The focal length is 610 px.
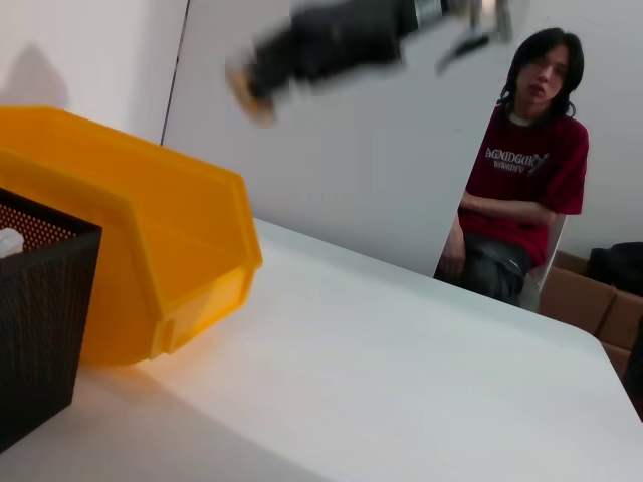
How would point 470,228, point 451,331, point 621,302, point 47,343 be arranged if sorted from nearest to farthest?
point 47,343 < point 451,331 < point 470,228 < point 621,302

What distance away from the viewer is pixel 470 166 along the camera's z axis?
29.88 inches

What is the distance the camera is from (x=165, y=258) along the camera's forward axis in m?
0.482

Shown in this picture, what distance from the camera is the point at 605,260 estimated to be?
264.7cm

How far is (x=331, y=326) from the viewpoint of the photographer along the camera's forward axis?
0.544 meters

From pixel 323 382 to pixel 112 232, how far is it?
0.631 feet

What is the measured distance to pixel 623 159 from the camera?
2.754 metres

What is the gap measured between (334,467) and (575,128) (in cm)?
196.2

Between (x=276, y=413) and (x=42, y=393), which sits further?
(x=276, y=413)

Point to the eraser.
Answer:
(239, 89)

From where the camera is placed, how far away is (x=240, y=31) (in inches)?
30.53

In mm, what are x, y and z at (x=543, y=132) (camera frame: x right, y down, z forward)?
(763, -374, 2062)

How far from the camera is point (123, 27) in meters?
0.667

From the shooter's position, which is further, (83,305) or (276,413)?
(276,413)

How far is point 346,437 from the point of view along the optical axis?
393 mm

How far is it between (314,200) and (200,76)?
0.720 feet

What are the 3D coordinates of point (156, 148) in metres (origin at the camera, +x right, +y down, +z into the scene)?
(-0.123, -0.074, 0.477)

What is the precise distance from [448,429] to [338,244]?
40.7 cm
